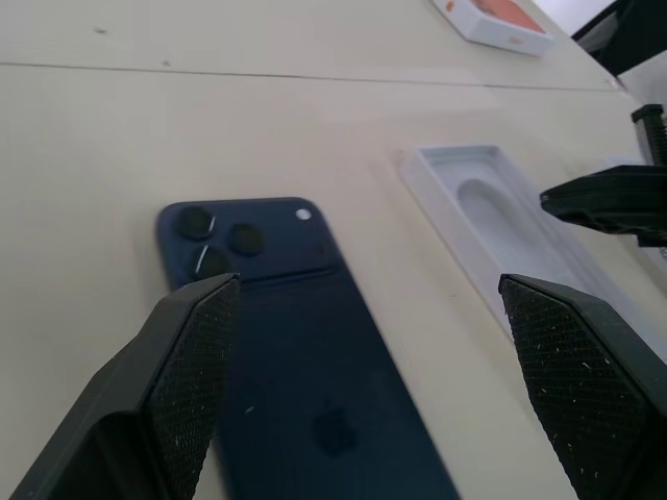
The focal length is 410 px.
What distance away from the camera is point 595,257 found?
0.30 meters

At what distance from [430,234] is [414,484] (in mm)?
138

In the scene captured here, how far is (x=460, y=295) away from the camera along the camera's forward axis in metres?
0.22

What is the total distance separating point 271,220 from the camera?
18.7 centimetres

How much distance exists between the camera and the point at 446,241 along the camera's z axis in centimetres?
24.4

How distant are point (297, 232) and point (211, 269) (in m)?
0.05

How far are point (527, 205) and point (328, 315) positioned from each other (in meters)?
0.21

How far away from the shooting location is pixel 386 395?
16.3 cm

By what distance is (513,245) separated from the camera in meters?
0.27

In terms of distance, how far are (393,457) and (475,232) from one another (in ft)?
0.45

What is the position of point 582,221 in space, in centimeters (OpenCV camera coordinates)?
(13.0, -1.5, 21.6)

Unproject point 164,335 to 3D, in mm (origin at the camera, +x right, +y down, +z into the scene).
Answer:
(-29, 15, 69)

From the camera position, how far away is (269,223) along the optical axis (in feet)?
0.61

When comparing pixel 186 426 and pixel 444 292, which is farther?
pixel 444 292

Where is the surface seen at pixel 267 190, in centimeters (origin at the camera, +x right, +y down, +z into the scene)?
(-3.4, -3.0, 20.9)

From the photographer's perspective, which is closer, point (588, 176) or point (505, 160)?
point (588, 176)

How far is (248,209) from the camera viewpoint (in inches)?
7.25

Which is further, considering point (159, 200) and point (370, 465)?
point (159, 200)

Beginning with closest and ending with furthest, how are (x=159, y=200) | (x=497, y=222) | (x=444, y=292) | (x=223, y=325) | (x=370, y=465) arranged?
(x=223, y=325), (x=370, y=465), (x=159, y=200), (x=444, y=292), (x=497, y=222)

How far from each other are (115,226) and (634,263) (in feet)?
1.21

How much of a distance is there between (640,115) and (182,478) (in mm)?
288

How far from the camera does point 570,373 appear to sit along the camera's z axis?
7.4 cm

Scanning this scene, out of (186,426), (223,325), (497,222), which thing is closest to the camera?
(186,426)
